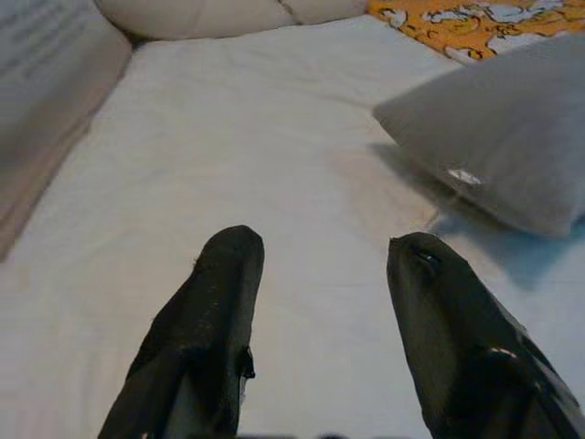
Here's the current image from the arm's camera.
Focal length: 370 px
How far back from the lens is pixel (542, 67)?
369 millimetres
What distance separates pixel (511, 94) from the camera?
355 millimetres
Check which of pixel (337, 102) and pixel (277, 225) is farther from the camera.
Pixel (337, 102)
How far is pixel (329, 209) located from pixel (403, 331)?
352 millimetres
Which has the larger depth value, pixel (329, 209) or pixel (403, 331)?
Pixel (329, 209)
Looking at this photo, what's the depth of pixel (57, 274)?
378 millimetres
